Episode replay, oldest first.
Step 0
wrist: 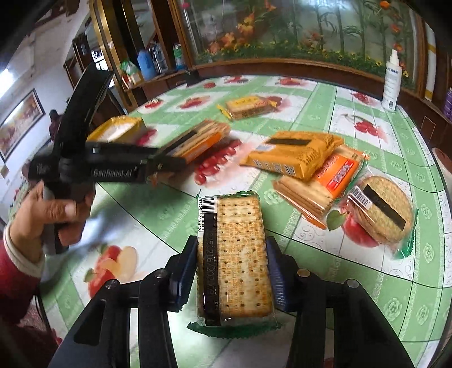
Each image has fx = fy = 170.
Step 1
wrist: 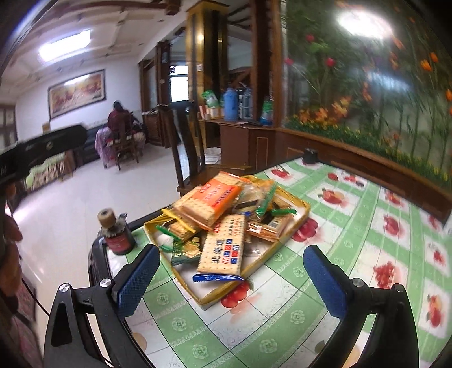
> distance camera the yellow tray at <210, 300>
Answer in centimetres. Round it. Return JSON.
{"estimate_cm": 19}
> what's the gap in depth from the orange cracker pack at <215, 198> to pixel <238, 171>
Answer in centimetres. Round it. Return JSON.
{"estimate_cm": 95}
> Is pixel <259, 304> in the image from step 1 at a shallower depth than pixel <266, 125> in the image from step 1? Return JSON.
{"estimate": true}
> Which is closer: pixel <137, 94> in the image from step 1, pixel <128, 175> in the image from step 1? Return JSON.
{"estimate": "pixel <128, 175> in the image from step 1"}
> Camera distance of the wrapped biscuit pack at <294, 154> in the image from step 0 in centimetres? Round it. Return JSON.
{"estimate_cm": 14}
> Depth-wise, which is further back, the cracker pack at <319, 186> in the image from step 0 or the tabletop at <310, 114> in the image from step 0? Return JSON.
{"estimate": "tabletop"}
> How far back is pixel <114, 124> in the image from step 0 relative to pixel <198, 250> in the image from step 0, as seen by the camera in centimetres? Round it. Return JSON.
{"estimate_cm": 28}
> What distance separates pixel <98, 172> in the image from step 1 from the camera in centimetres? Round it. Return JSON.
{"estimate_cm": 269}
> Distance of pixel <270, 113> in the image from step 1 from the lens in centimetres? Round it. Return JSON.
{"estimate_cm": 145}
